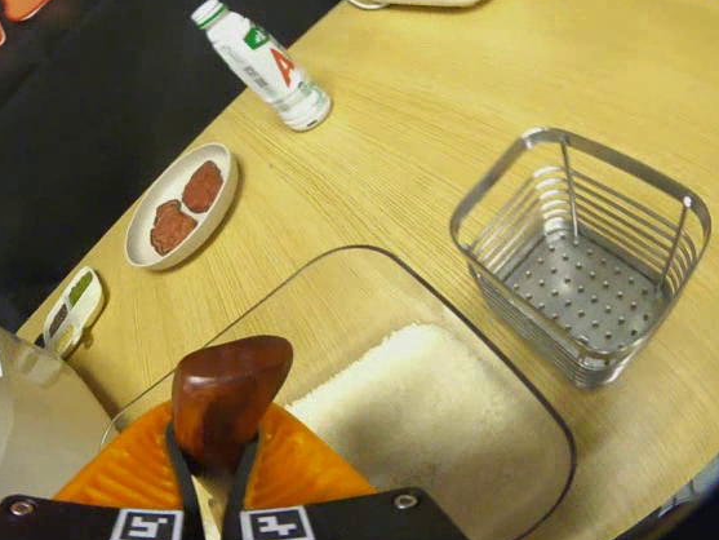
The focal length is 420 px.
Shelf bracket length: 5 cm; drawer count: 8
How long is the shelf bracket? The shelf bracket is 5 cm long.
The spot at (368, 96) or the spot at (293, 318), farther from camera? the spot at (368, 96)
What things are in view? There is a white bottle, a bowl with two brown-red pieces, a small divided dish, a metal basket, a clear tray of white material and a gripper holding something with dark brown wood, all on or over a table.
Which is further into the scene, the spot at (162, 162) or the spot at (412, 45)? the spot at (162, 162)
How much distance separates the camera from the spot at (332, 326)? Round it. about 31 cm
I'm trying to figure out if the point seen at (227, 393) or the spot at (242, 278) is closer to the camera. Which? the point seen at (227, 393)
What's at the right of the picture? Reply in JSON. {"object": "metal basket"}
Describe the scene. A gripper with orange fingers holds a dark brown wooden object over a pale wood table. Below it is a clear tray with white material inside, with an empty metal basket to the right. A white bottle, a bowl with two brown-red pieces and a small divided dish sit near the table's far left edge.
